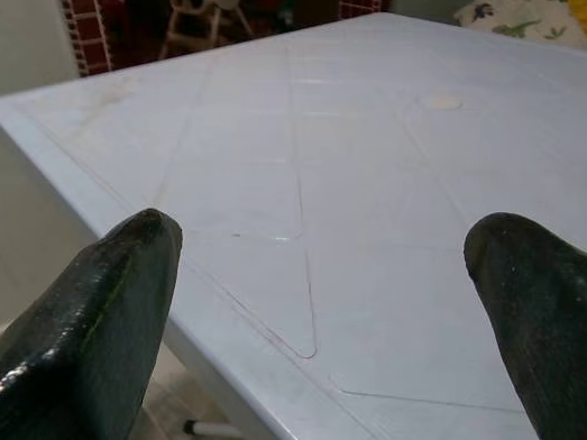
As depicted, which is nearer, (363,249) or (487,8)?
(363,249)

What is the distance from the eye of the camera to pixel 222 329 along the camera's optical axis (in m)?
0.241

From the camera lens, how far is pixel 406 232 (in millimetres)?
311

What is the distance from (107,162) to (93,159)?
0.052 ft

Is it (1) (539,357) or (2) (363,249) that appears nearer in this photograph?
(1) (539,357)

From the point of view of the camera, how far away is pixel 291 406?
0.204 metres

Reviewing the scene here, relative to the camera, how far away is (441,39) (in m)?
0.841

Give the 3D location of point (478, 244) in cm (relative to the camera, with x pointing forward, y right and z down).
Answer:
(10.0, 4.0, 0.5)

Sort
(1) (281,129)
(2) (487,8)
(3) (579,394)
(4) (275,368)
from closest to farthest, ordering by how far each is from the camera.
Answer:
(3) (579,394) < (4) (275,368) < (1) (281,129) < (2) (487,8)

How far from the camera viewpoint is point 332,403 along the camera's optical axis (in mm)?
205

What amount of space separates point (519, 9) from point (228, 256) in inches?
53.22

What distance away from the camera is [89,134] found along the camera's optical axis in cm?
46.4

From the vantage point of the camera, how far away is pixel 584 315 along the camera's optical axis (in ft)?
0.224

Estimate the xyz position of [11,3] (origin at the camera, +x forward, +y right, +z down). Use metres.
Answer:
(0.861, -0.551, -0.423)

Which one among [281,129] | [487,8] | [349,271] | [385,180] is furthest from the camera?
[487,8]

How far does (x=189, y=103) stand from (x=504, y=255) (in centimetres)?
49.1

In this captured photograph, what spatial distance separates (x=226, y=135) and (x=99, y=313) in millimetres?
401

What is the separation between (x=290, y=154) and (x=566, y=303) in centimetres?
35.1

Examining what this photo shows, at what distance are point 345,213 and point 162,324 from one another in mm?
248

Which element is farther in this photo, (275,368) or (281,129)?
(281,129)

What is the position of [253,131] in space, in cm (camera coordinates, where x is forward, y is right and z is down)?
(45.6, -4.2, -8.9)

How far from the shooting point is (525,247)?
8.4cm

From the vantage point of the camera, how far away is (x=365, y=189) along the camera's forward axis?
360 millimetres
